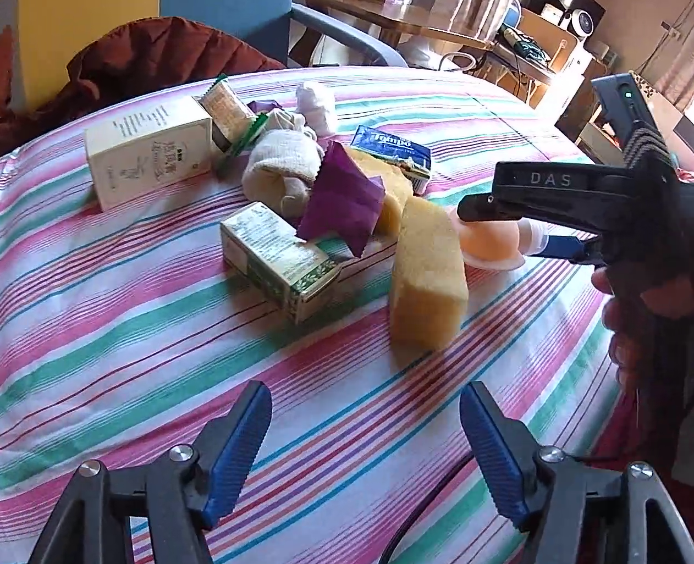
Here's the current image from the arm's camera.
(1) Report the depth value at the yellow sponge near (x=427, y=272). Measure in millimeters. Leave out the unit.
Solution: 169
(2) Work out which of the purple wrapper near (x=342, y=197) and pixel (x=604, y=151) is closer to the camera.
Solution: purple wrapper near (x=342, y=197)
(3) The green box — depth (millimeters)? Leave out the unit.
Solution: 176
